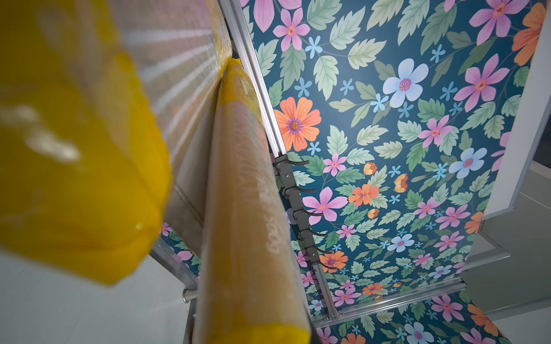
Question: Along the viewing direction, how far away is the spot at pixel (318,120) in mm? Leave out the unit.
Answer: 430

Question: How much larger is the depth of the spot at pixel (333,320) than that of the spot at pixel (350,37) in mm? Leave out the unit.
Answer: 490

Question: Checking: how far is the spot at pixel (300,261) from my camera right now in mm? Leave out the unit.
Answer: 683

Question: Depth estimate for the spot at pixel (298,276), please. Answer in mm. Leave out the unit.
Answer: 53

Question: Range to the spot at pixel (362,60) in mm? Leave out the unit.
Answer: 375

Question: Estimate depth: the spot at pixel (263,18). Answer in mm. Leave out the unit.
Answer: 336

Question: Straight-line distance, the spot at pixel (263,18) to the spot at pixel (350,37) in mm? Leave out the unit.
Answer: 165

